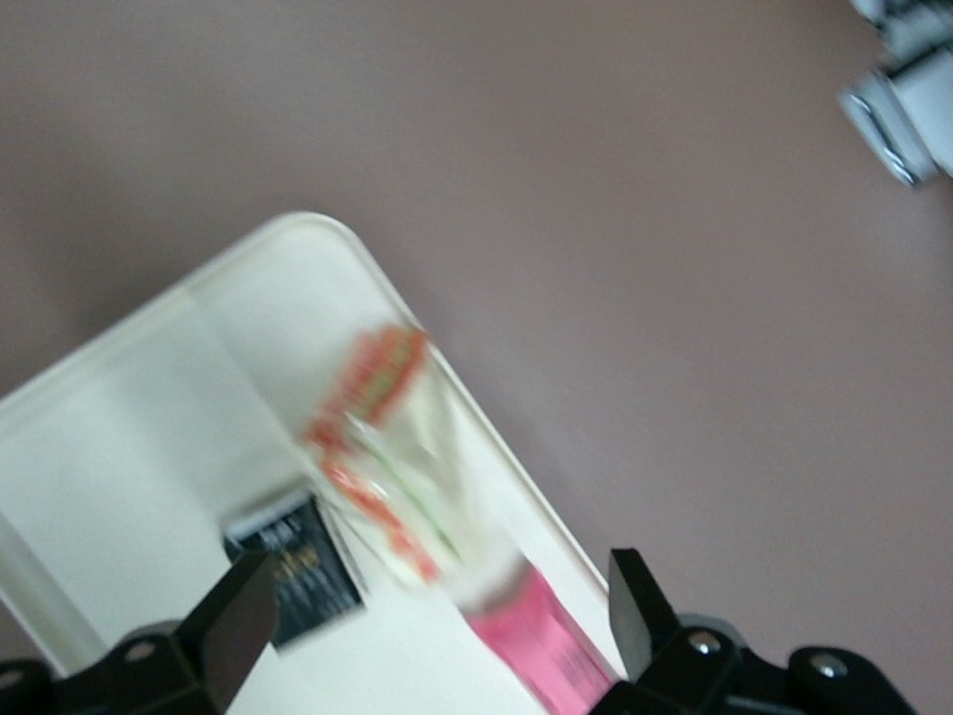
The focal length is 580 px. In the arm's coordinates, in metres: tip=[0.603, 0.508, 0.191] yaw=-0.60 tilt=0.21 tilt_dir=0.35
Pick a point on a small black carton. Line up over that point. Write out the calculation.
Small black carton: pixel (294, 575)
Going straight down, the gripper lands at: (429, 461)
Offset right in the picture ≈ -0.075 m
Offset up in the picture ≈ -0.056 m
Picture right, in the arm's axes = (cos(yaw), sin(yaw)) = (cos(-0.60), sin(-0.60)) = (0.825, -0.565)
Picture up, in the arm's axes = (-sin(yaw), cos(yaw)) = (0.565, 0.825)
Move = offset right × picture right + offset up × picture up = -0.075 × (0.825, -0.565) + (-0.056) × (0.565, 0.825) = (-0.094, -0.004) m
Target = tip + move = (0.603, 0.508) + (-0.094, -0.004) = (0.509, 0.504) m
Length of the move = √((-0.094)² + (-0.004)²) = 0.094 m
Lined up to begin with (within 0.02 m)? 0.094 ≥ 0.02, so no
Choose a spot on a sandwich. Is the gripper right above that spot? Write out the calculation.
Sandwich: pixel (392, 447)
Going straight down, the gripper lands at: (429, 461)
Offset right in the picture ≈ -0.022 m
Offset up in the picture ≈ 0.011 m
Picture right, in the arm's axes = (cos(yaw), sin(yaw)) = (cos(-0.60), sin(-0.60)) = (0.825, -0.565)
Picture up, in the arm's axes = (-sin(yaw), cos(yaw)) = (0.565, 0.825)
Move = offset right × picture right + offset up × picture up = -0.022 × (0.825, -0.565) + 0.011 × (0.565, 0.825) = (-0.012, 0.022) m
Target = tip + move = (0.603, 0.508) + (-0.012, 0.022) = (0.591, 0.530) m
Length of the move = √((-0.012)² + 0.022²) = 0.025 m
Lined up (within 0.02 m)? 0.025 ≥ 0.02, so no
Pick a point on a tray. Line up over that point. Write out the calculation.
Tray: pixel (134, 432)
Going straight down, the gripper lands at: (429, 461)
Offset right in the picture ≈ -0.168 m
Offset up in the picture ≈ 0.022 m
Picture right, in the arm's axes = (cos(yaw), sin(yaw)) = (cos(-0.60), sin(-0.60)) = (0.825, -0.565)
Picture up, in the arm's axes = (-sin(yaw), cos(yaw)) = (0.565, 0.825)
Move = offset right × picture right + offset up × picture up = -0.168 × (0.825, -0.565) + 0.022 × (0.565, 0.825) = (-0.126, 0.113) m
Target = tip + move = (0.603, 0.508) + (-0.126, 0.113) = (0.477, 0.621) m
Length of the move = √((-0.126)² + 0.113²) = 0.169 m
Lined up to begin with (within 0.02 m)? 0.169 ≥ 0.02, so no
